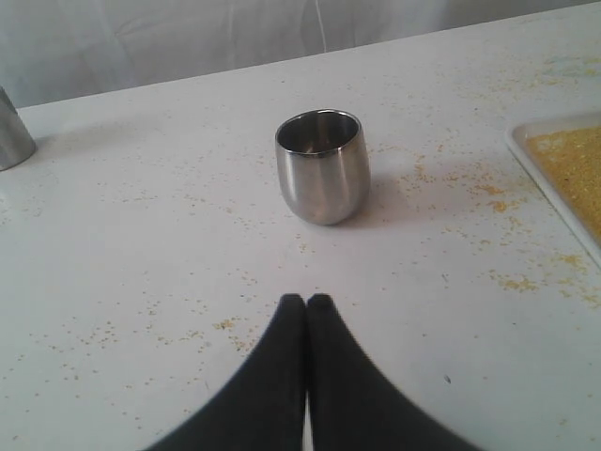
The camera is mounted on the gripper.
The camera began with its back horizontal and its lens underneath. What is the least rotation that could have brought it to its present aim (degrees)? 50
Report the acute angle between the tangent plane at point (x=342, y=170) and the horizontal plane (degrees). 87
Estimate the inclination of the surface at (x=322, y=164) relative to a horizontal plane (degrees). 85
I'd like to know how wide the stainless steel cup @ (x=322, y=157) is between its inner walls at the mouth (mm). 64
